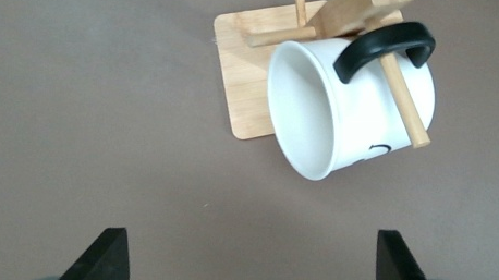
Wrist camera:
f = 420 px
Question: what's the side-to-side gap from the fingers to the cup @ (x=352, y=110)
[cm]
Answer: Right by 5.4 centimetres

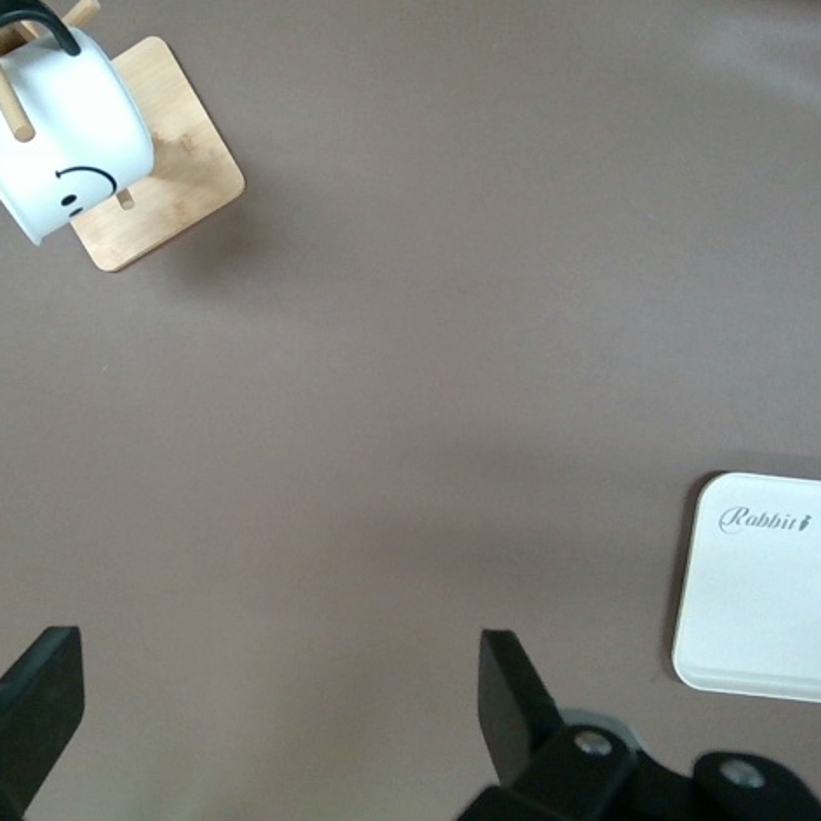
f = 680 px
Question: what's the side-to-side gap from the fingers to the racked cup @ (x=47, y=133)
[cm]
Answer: Left by 13.2 centimetres

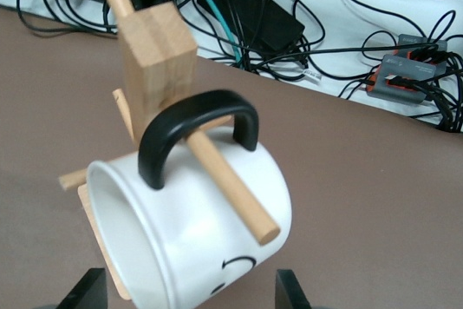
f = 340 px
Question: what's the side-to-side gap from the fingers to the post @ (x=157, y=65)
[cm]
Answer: Left by 1.1 centimetres

